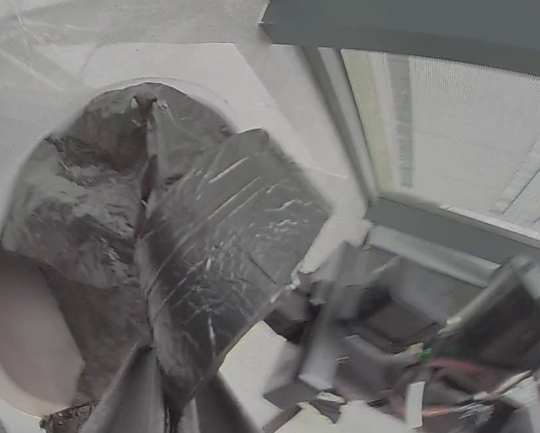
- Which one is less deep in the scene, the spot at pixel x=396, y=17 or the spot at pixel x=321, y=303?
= spot at pixel x=321, y=303
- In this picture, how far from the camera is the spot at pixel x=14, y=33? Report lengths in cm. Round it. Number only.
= 24
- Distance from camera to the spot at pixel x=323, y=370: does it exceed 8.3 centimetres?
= Yes.
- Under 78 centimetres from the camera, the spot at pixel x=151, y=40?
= Yes.
